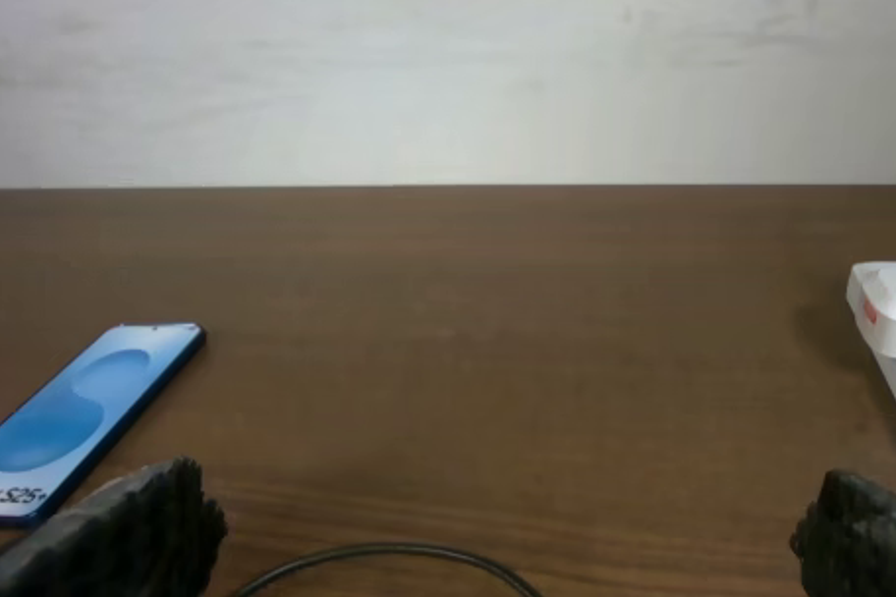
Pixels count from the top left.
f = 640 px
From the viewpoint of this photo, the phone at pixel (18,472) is 32.7cm away.
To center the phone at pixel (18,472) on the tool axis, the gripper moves 25.7cm to the left and 16.4cm down.
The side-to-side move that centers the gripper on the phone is 25.7cm to the left.
